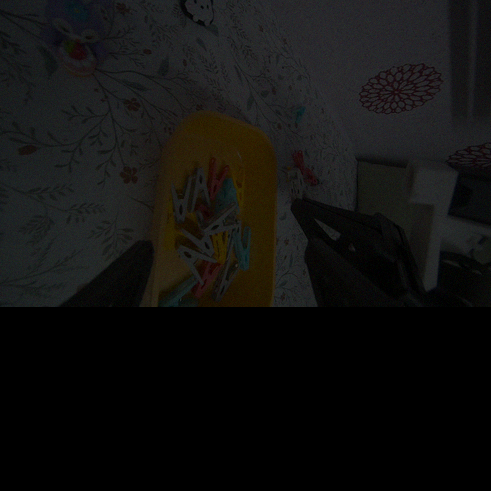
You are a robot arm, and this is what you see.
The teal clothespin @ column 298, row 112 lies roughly 41 centimetres from the fingertips.
